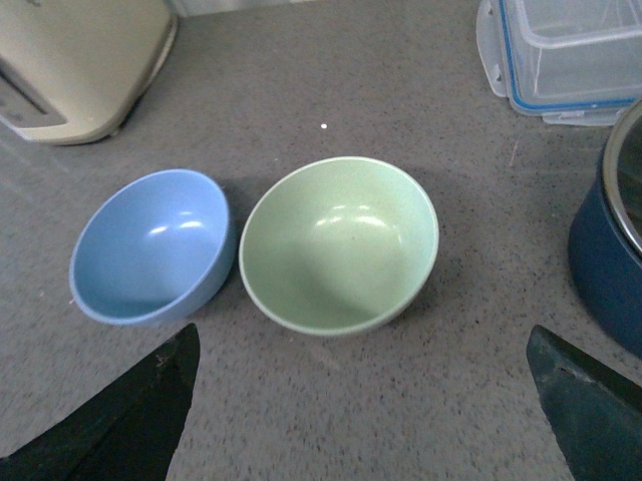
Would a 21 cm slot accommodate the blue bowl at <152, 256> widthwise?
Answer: Yep.
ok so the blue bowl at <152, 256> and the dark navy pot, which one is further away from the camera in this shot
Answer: blue bowl
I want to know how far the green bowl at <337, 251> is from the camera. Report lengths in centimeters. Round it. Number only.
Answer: 31
